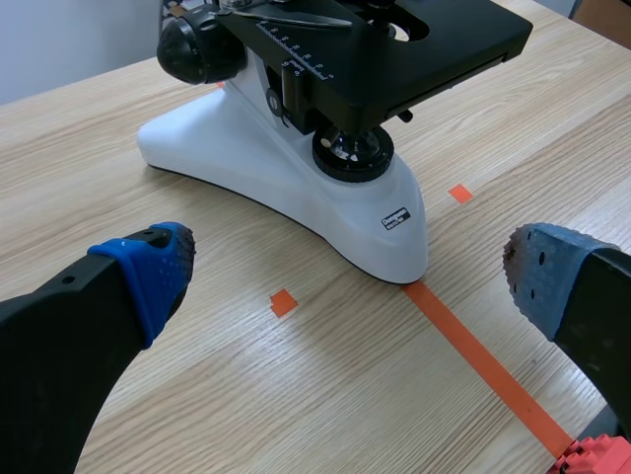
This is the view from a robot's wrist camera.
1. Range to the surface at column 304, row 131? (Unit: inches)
approximately 11.4 in
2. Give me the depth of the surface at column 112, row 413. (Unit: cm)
approximately 26.5 cm
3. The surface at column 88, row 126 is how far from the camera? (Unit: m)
approximately 0.422 m
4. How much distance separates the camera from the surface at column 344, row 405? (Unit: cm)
approximately 27.5 cm
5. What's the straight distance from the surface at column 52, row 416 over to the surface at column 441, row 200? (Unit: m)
approximately 0.366 m
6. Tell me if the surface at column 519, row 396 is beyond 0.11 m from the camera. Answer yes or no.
yes
